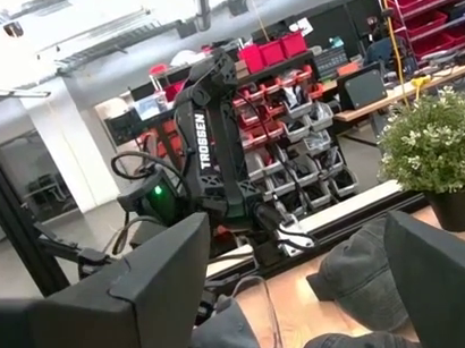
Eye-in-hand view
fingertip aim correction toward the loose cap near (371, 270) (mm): right 140, then down 249
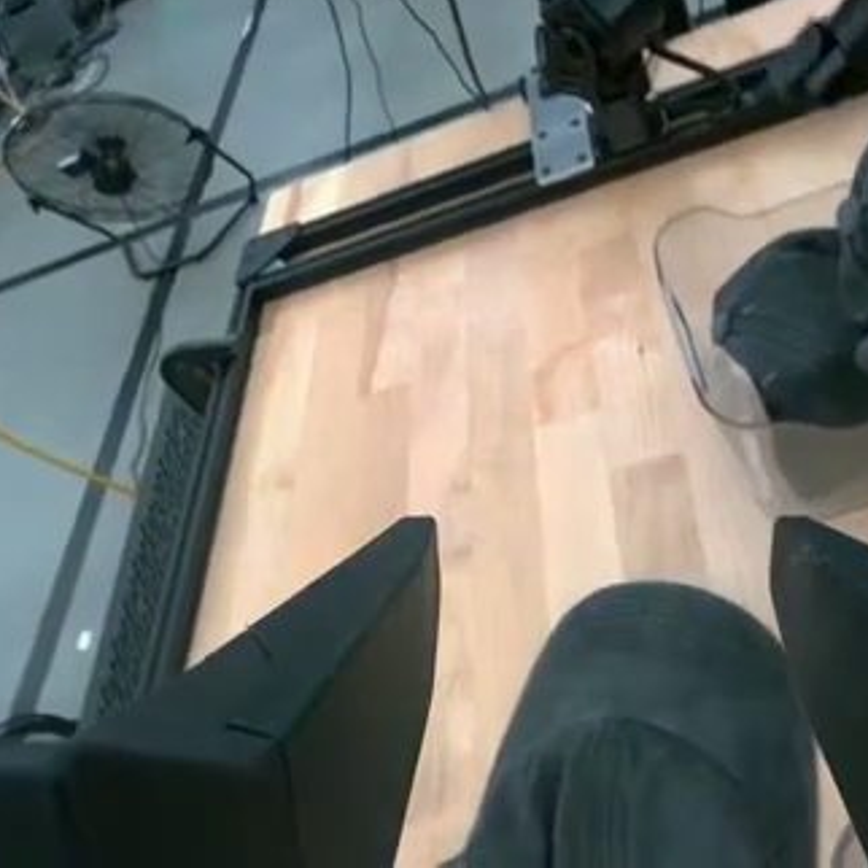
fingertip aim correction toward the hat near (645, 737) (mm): right 48, then down 224
